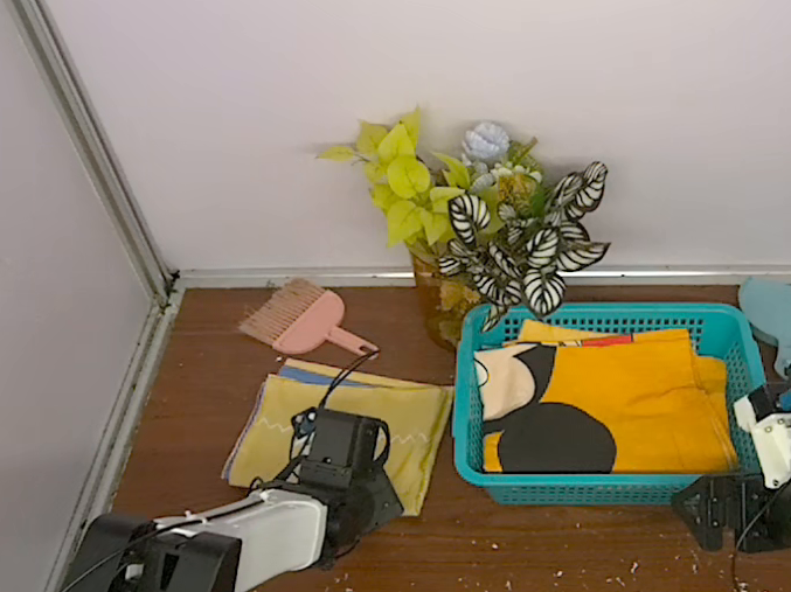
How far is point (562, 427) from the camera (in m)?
1.000
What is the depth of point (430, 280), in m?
1.075
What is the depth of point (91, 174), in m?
1.092
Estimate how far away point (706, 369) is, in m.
1.049
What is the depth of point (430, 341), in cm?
116.3
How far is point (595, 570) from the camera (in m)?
0.943
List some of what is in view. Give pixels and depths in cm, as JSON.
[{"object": "artificial potted plant", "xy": [498, 223], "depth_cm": 93.2}]
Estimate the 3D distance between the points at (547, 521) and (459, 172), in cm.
42.2
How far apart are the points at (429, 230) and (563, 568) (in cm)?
40.1
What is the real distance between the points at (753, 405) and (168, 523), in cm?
50.1
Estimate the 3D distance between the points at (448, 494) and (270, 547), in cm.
39.4
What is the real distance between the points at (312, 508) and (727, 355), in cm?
58.4
